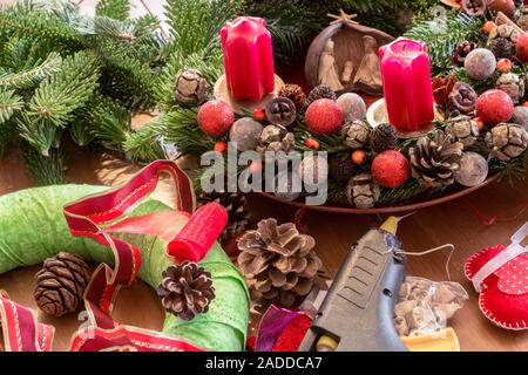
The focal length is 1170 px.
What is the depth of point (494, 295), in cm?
108.2
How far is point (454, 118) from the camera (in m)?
1.094
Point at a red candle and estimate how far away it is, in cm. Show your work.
Pixel: (407, 83)
Edge pixels: (401, 38), (413, 130)
Size in the image = sqrt((413 - 401)^2 + (130 - 38)^2) = 93 px
Actual size ≈ 8.7 cm
Depth = focal length * actual size / size in the image = 1170 * 8.7 / 93 = 109.5 cm
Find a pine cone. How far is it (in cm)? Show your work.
Pixel: (278, 261)
Edge pixels: (256, 230), (303, 295)
Size in the image = sqrt((303 - 256)^2 + (295 - 230)^2) = 80 px
Actual size ≈ 7.5 cm
Depth = focal length * actual size / size in the image = 1170 * 7.5 / 80 = 109.7 cm
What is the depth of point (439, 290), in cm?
108.7
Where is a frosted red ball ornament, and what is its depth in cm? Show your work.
Pixel: (391, 169)
Edge pixels: (371, 169), (410, 169)
Size in the image = 410 - 371 = 39 px
Actual size ≈ 3.6 cm
Depth = focal length * actual size / size in the image = 1170 * 3.6 / 39 = 108.0 cm
